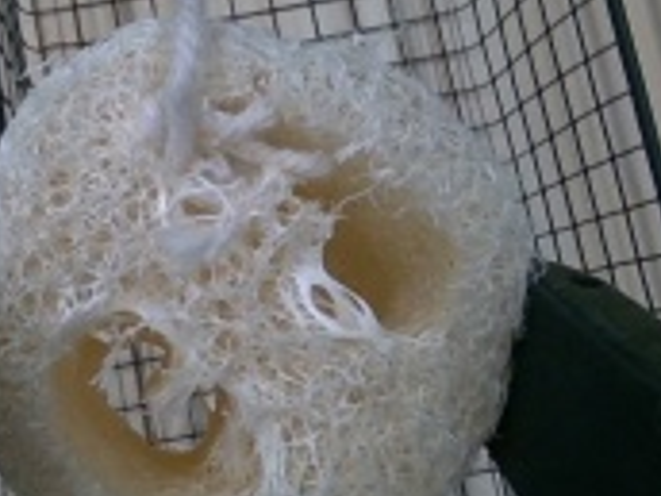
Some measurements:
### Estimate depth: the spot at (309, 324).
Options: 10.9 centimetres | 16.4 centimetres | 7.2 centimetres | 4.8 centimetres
7.2 centimetres

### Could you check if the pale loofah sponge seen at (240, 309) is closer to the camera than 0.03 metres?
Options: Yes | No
No

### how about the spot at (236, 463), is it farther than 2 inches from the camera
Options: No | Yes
Yes

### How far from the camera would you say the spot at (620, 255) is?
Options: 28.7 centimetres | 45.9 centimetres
28.7 centimetres

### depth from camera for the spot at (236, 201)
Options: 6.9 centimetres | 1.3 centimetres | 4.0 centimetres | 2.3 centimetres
6.9 centimetres

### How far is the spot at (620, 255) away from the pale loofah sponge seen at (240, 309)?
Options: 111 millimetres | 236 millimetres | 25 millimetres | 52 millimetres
236 millimetres

